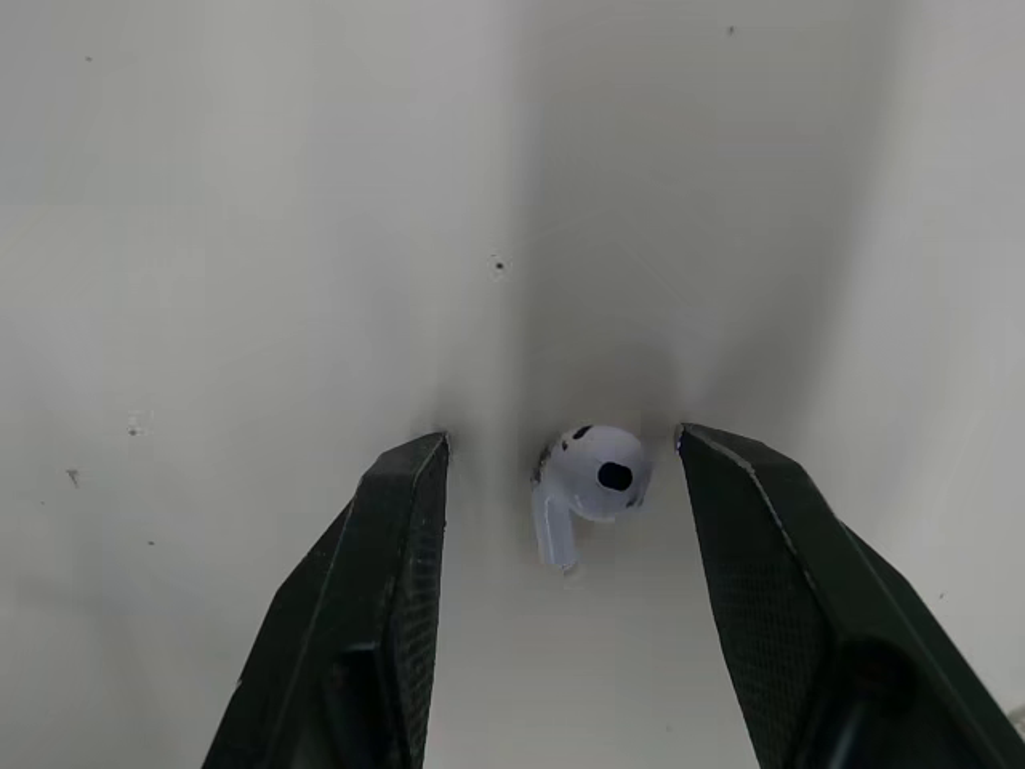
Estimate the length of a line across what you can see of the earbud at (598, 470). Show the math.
Actual span ≈ 2.4 cm
Edge pixels: (535, 529), (637, 436)
Span in pixels = √((637 − 535)² + (529 − 436)²) = 138 px
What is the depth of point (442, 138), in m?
0.085
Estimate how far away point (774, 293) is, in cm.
9.5
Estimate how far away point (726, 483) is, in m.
0.083
